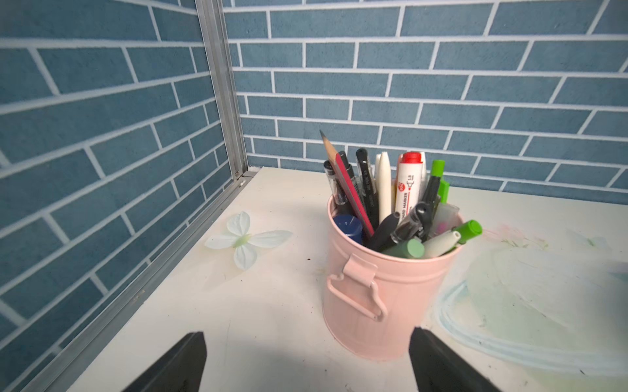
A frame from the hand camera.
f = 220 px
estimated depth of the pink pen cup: 5 inches
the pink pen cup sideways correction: Right 2 inches
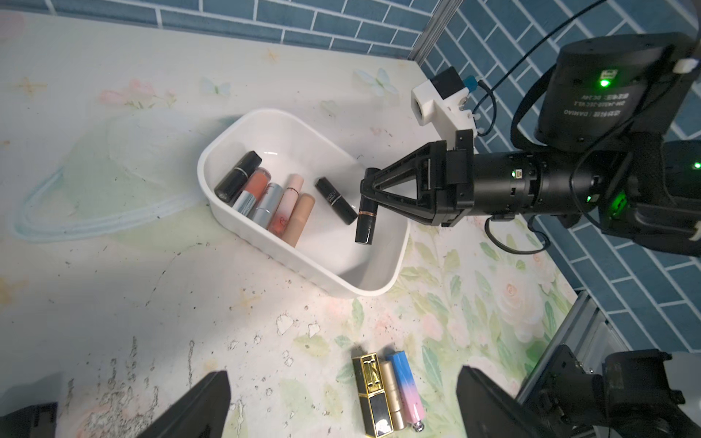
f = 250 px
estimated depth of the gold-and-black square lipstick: 11 inches
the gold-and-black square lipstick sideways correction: Right 1 inch
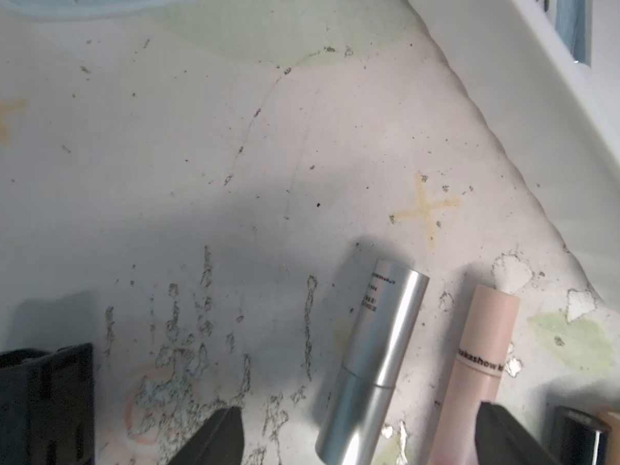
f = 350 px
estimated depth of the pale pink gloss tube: 5 inches
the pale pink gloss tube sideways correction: Right 2 inches
